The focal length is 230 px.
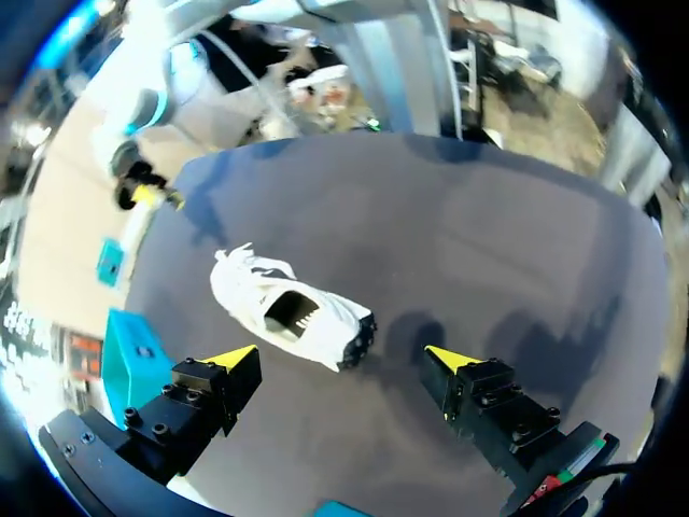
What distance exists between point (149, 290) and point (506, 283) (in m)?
0.928

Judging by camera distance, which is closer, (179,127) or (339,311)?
(339,311)

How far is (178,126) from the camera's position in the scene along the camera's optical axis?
1394mm

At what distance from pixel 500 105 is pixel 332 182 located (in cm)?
192.3

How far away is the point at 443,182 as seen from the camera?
0.319 m

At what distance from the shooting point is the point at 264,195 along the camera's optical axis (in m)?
0.456

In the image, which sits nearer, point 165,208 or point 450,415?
point 450,415

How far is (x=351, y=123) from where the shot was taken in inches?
64.42

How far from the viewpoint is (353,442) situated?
236mm

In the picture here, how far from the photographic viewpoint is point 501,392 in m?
0.055

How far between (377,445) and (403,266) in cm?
24.7

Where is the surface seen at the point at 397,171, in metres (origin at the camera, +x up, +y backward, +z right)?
(0.155, -0.355, 0.093)

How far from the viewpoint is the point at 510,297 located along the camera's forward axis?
232mm

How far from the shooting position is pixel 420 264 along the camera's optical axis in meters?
0.293

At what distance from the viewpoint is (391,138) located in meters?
0.386

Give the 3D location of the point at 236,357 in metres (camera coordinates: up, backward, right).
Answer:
(-0.041, -0.086, -0.047)

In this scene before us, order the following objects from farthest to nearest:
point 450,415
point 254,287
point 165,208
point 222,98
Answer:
point 222,98, point 165,208, point 254,287, point 450,415

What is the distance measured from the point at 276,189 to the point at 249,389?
16.94 inches

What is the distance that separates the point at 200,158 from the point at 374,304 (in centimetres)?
88.8

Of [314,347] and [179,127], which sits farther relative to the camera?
[179,127]

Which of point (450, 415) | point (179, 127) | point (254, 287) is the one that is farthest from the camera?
point (179, 127)

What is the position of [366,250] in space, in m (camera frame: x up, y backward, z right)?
(0.019, -0.328, 0.035)

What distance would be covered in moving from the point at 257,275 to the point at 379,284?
161 millimetres
